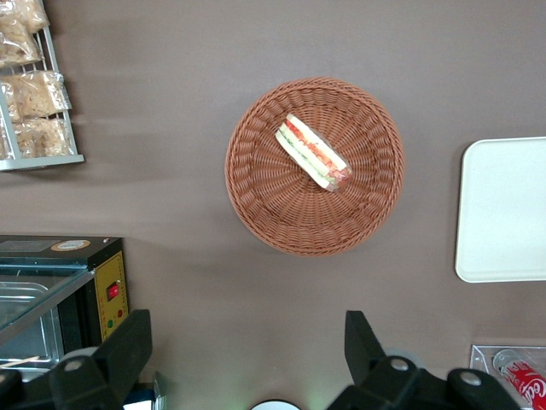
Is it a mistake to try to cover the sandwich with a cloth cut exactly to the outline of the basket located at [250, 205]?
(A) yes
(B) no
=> (B)
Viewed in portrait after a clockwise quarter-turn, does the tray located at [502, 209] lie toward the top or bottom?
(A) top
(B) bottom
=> (B)
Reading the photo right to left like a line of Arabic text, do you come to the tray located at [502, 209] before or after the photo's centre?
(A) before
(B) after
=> (A)
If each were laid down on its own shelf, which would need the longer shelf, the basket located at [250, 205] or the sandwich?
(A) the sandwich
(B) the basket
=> (B)
